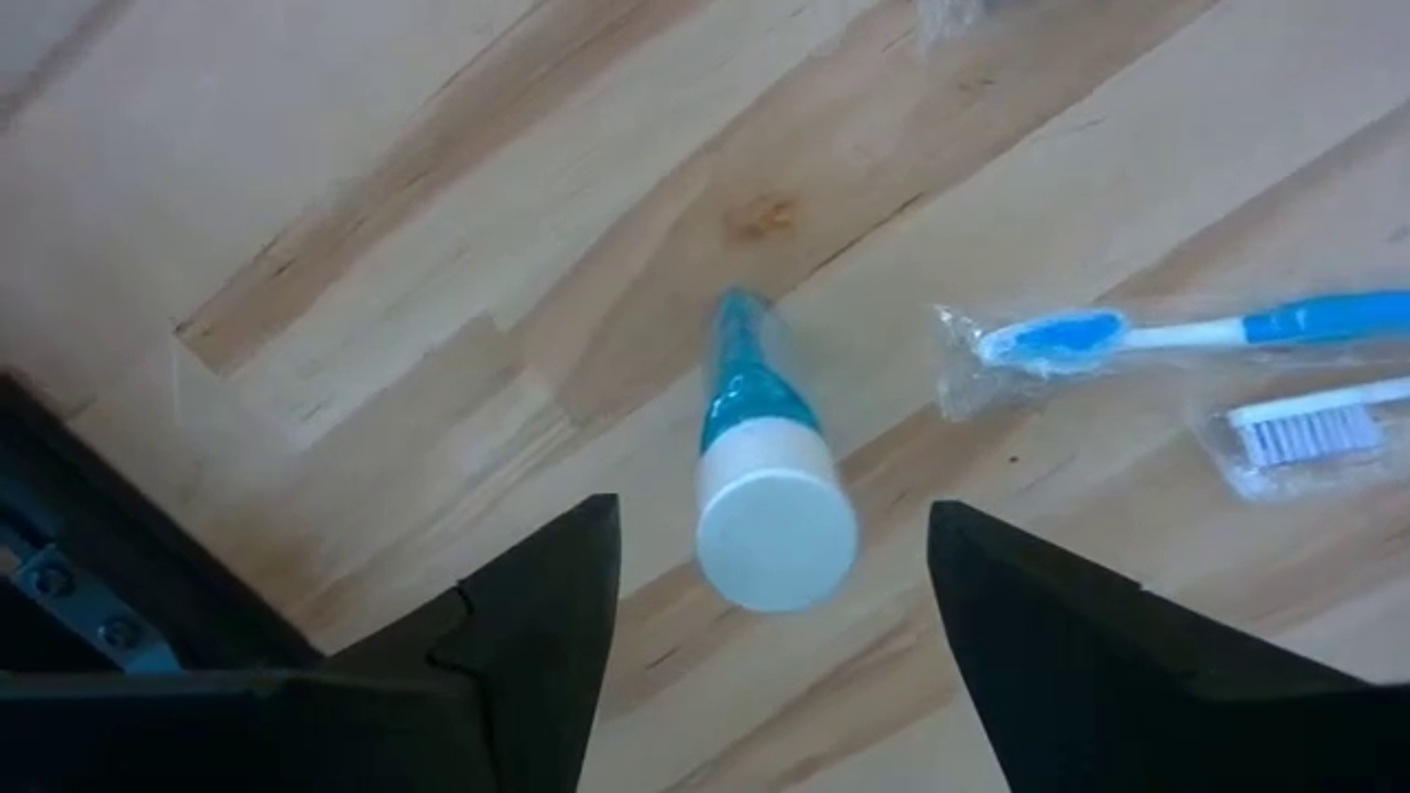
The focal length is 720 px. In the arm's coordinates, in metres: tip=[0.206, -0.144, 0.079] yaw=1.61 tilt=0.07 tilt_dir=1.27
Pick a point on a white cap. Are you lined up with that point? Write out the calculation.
White cap: pixel (776, 529)
Spot straight below the gripper: (776, 527)
Offset right in the picture ≈ -0.003 m
Offset up in the picture ≈ 0.007 m
Picture right, in the arm's axes = (cos(yaw), sin(yaw)) = (cos(1.61), sin(1.61)) = (-0.039, 0.999)
Picture up, in the arm's axes = (-sin(yaw), cos(yaw)) = (-0.999, -0.039)
Move = offset right × picture right + offset up × picture up = -0.003 × (-0.039, 0.999) + 0.007 × (-0.999, -0.039) = (-0.007, -0.003) m
New position = tip + move = (0.206, -0.144) + (-0.007, -0.003) = (0.199, -0.147) m
Length of the move = √((-0.007)² + (-0.003)²) = 0.008 m
Lined up (within 0.02 m)? 0.008 < 0.02, so yes
